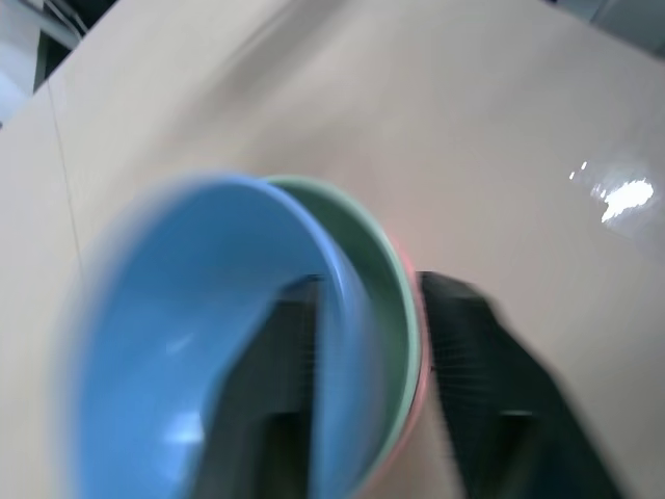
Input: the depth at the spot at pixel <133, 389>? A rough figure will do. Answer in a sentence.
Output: In camera coordinates, the spot at pixel <133, 389> has a depth of 15 cm.
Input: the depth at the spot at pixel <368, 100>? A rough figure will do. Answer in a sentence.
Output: In camera coordinates, the spot at pixel <368, 100> has a depth of 29 cm.
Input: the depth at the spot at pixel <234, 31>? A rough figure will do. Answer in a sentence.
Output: In camera coordinates, the spot at pixel <234, 31> has a depth of 39 cm.
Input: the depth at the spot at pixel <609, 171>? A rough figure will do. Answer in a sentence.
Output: In camera coordinates, the spot at pixel <609, 171> has a depth of 20 cm.
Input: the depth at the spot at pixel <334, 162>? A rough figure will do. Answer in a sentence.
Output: In camera coordinates, the spot at pixel <334, 162> has a depth of 28 cm.
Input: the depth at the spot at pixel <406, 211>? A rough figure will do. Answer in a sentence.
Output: In camera coordinates, the spot at pixel <406, 211> has a depth of 24 cm.
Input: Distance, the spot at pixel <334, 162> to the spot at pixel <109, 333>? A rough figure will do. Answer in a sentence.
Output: The actual distance between the spot at pixel <334, 162> and the spot at pixel <109, 333> is close to 18 cm.
